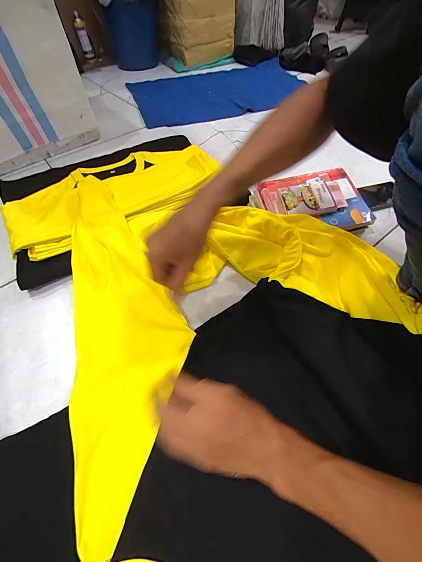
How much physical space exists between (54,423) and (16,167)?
749 millimetres

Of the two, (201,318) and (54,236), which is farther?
(54,236)

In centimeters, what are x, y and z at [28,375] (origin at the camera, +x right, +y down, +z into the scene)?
(-28.0, 14.5, 38.6)

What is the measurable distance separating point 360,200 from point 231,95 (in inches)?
34.92

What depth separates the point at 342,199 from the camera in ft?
1.767

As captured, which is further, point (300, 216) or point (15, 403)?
point (300, 216)

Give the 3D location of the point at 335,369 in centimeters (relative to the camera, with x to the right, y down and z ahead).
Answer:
(16.7, 11.9, 34.4)

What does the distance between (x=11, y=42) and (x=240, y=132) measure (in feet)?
2.070

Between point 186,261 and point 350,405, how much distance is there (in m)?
0.273

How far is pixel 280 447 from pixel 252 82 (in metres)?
1.409

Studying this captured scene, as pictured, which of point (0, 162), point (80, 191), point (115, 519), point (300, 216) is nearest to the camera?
point (115, 519)

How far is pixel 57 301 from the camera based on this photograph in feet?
1.506

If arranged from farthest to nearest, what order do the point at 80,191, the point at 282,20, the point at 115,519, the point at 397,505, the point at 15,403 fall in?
the point at 282,20, the point at 80,191, the point at 15,403, the point at 115,519, the point at 397,505

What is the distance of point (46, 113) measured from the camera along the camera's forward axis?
0.703 m

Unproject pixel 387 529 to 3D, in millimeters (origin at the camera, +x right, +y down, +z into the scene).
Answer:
(131, 184, 189)

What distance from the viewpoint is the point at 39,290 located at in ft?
1.548

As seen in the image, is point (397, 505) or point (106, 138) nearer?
point (397, 505)

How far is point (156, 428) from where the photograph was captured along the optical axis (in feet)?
1.056

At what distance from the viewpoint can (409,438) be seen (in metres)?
0.281

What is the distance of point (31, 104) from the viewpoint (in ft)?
2.183

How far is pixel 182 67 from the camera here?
1.376 meters

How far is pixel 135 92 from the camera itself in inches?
45.18

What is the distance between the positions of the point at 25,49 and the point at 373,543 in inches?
39.92
